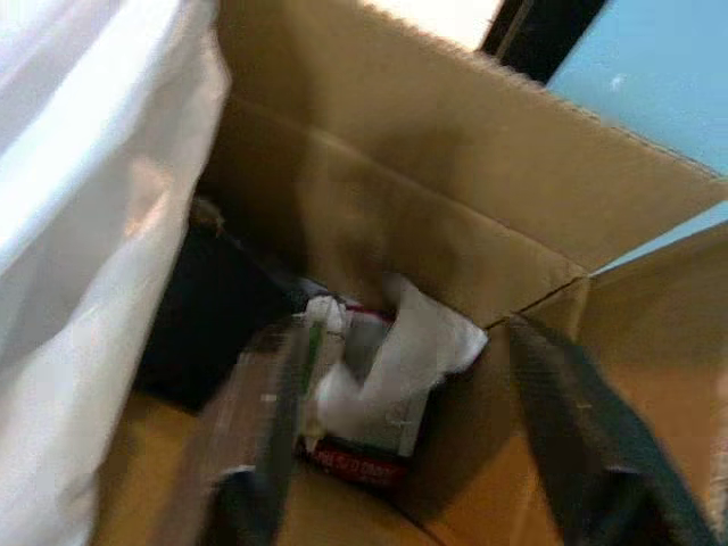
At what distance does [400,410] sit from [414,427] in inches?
0.69

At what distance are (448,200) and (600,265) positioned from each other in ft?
0.263

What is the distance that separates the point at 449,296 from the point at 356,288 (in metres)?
0.078

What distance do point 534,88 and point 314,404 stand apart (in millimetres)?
264

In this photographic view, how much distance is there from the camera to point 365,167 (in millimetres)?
247

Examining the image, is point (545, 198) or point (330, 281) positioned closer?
point (545, 198)

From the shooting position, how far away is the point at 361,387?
13.50 inches

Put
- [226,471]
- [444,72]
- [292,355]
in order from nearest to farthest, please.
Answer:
[226,471]
[292,355]
[444,72]

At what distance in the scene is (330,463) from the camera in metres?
0.341

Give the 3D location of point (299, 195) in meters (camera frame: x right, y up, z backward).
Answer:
(-0.039, 0.045, -0.290)

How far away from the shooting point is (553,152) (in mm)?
180

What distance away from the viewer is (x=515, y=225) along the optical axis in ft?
0.760

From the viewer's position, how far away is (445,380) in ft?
1.176

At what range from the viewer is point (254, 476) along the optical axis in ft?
0.212

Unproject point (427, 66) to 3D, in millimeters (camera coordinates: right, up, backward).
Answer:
(24, 75, -172)

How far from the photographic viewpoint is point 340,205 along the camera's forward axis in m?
0.284

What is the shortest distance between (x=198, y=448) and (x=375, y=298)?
0.965ft

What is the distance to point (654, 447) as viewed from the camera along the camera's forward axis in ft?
0.233

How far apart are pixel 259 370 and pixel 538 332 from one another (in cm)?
5.6

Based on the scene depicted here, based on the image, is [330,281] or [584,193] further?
[330,281]

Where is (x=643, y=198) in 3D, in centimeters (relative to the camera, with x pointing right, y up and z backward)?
(10.8, 2.6, -17.7)

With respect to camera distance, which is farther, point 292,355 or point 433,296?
point 433,296

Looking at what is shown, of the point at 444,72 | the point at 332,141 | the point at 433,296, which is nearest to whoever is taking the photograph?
the point at 444,72
